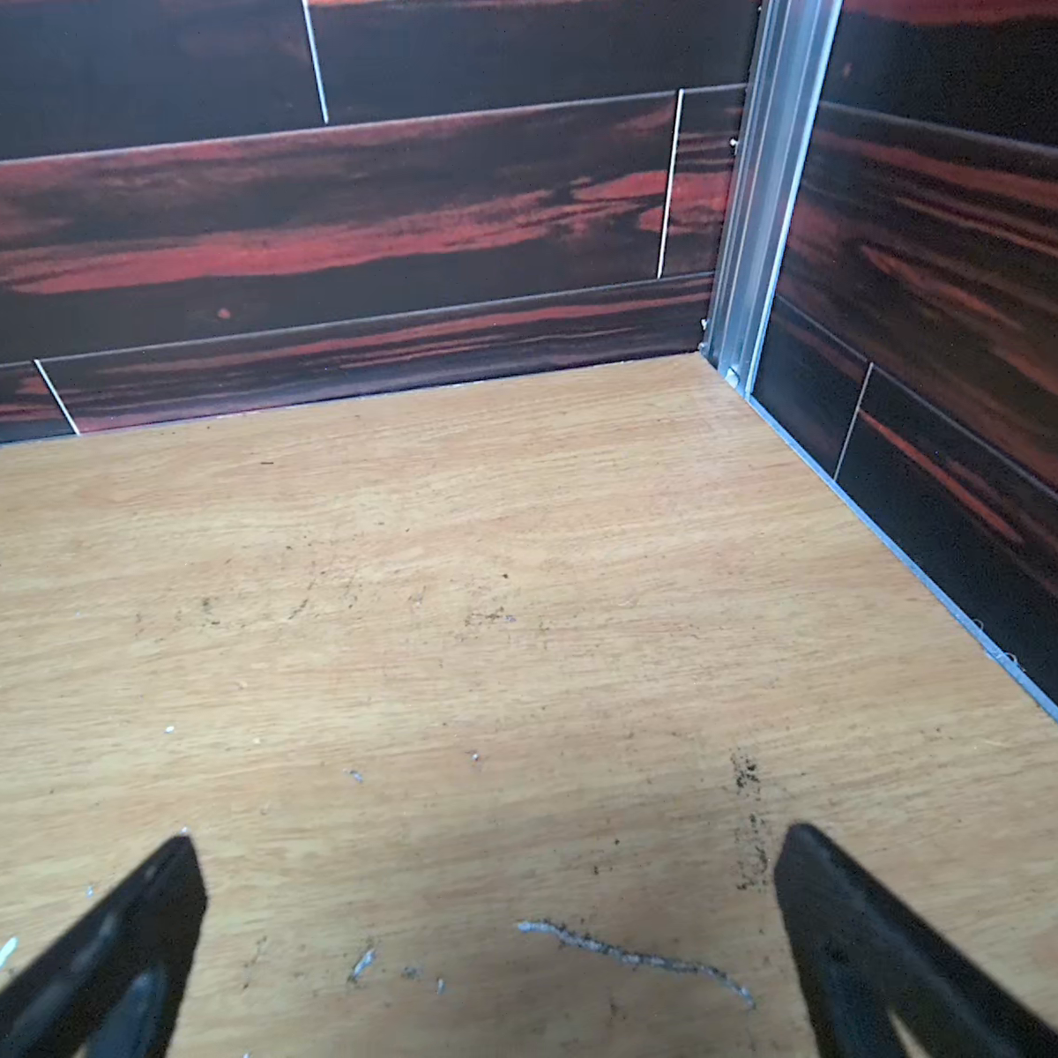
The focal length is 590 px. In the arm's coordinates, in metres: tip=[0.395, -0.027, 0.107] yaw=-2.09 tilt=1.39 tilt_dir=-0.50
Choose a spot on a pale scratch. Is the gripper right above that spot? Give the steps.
Pale scratch: pixel (626, 958)
Where the gripper would land: (501, 1056)
Offset right in the picture ≈ 0.036 m
Offset up in the picture ≈ 0.020 m
Picture right, in the arm's axes = (cos(yaw), sin(yaw)) = (cos(-2.09), sin(-2.09)) = (-0.496, -0.868)
Picture up, in the arm's axes = (-sin(yaw), cos(yaw)) = (0.868, -0.496)
Move = offset right * picture right + offset up * picture up = 0.036 * (-0.496, -0.868) + 0.020 * (0.868, -0.496) = (0.000, -0.041) m
Target = tip + move = (0.395, -0.027) + (0.000, -0.041) = (0.395, -0.068) m
Length of the move = sqrt(0.000^2 + (-0.041)^2) = 0.041 m
Lined up (within 0.02 m)? 0.041 >= 0.02, so no
